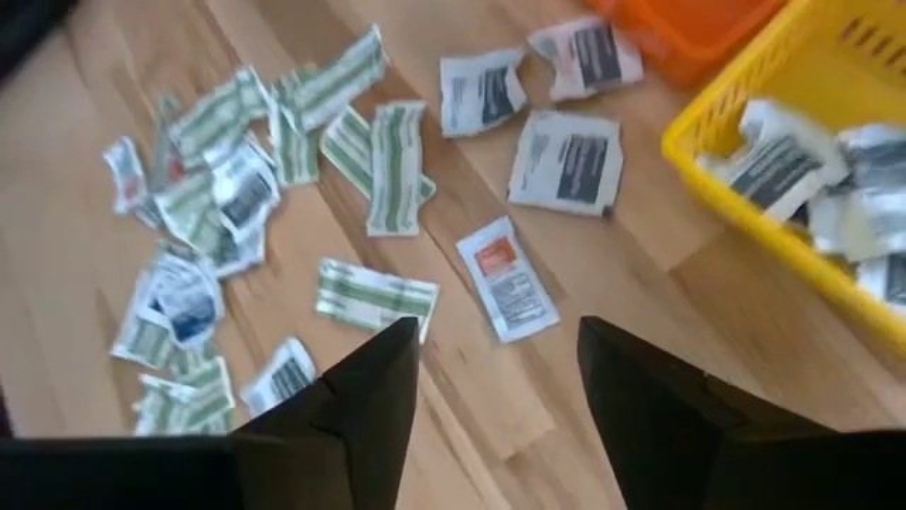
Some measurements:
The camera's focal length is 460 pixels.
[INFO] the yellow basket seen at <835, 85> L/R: right
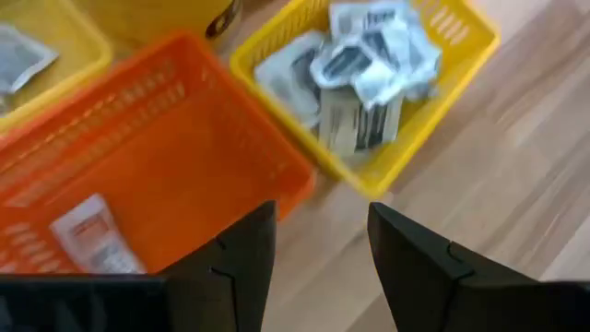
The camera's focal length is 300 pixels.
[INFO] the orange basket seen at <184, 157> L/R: left
